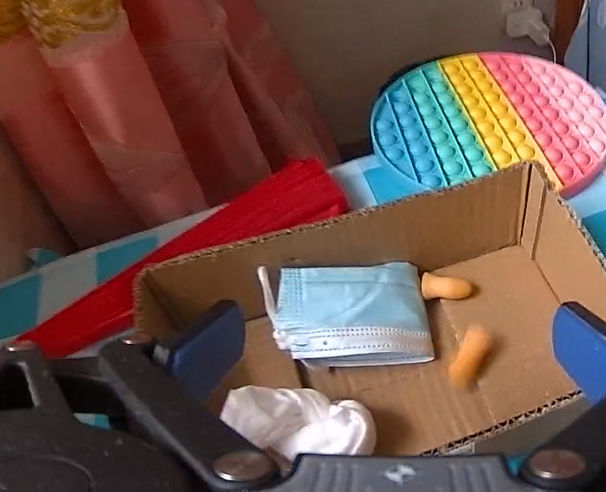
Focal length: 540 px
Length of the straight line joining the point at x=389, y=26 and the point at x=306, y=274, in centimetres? 90.6 cm
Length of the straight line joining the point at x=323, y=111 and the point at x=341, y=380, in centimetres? 93.3 cm
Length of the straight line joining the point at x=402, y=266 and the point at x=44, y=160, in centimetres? 39.2 cm
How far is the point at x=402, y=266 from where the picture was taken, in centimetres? 30.3 cm
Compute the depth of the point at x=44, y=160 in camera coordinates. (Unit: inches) 19.7 in
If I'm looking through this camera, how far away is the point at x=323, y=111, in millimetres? 1149 mm
